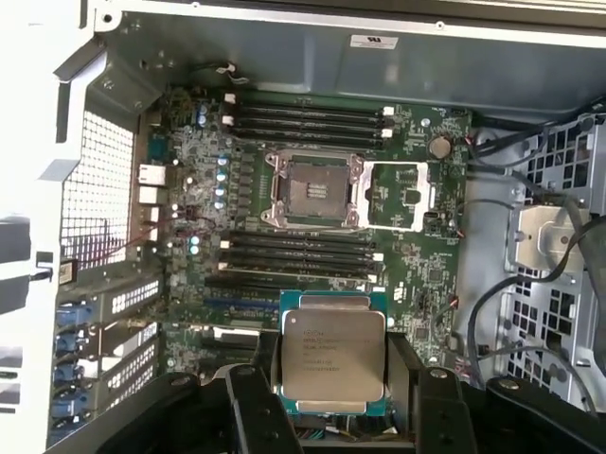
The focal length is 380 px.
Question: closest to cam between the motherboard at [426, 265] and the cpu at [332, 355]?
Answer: The cpu is nearer the lens.

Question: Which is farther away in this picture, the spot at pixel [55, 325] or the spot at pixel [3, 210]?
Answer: The spot at pixel [3, 210] lies farther out.

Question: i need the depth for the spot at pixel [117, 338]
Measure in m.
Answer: It's about 0.283 meters away.

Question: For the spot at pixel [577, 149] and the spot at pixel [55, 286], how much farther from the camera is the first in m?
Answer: It's 0.084 meters deeper.

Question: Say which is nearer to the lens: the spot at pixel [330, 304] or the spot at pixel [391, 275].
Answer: The spot at pixel [330, 304].

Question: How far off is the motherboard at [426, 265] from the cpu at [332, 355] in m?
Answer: The distance is about 0.235 meters.

